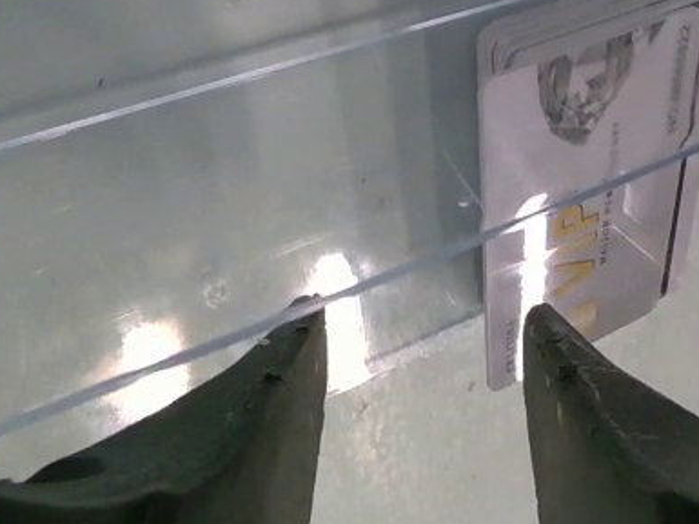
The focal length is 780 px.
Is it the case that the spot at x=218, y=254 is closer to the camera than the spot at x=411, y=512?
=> yep
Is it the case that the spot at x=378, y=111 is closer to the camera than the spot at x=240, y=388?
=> nope
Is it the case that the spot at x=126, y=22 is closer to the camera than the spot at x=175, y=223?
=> yep
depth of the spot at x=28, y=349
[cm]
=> about 15.8cm
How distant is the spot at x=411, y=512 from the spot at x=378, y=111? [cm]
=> about 15.0cm
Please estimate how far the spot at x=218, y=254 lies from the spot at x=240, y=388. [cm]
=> about 6.6cm
